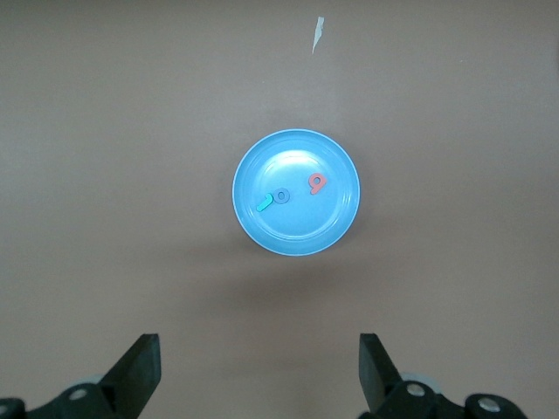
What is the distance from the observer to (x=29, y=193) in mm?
542

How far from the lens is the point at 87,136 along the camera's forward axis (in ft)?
1.744

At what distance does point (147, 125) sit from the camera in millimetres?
530

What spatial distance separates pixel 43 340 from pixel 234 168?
44.4 cm

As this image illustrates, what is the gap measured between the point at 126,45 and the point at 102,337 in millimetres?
479

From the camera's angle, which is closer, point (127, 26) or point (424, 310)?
point (127, 26)

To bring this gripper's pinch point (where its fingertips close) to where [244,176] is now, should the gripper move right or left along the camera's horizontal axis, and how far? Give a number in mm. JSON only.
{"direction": "left", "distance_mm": 49}

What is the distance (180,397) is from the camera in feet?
1.944

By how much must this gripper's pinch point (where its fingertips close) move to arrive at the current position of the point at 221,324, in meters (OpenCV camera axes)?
(-0.093, 0.127, 0.411)

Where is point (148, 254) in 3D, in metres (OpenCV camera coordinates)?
(-0.222, 0.068, 0.558)

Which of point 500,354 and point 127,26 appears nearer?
point 127,26

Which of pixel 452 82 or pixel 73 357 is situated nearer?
pixel 452 82

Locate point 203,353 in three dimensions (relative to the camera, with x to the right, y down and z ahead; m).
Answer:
(-0.135, 0.243, 0.582)

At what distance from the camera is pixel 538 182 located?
0.550 m

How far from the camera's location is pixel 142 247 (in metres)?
0.556

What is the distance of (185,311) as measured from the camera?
1.876 ft

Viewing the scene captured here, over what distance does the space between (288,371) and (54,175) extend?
508mm

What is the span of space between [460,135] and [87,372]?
2.440 ft

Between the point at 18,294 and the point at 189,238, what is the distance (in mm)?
307

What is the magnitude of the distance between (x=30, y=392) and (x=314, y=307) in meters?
0.517

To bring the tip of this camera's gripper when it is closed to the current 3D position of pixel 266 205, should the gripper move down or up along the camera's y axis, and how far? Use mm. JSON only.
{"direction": "up", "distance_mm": 75}

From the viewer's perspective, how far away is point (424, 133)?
21.15 inches

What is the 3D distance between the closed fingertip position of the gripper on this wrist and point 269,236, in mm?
377

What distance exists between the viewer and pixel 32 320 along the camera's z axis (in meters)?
0.571

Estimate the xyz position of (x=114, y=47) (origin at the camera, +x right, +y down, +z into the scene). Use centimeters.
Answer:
(-25.6, -25.4, 51.4)
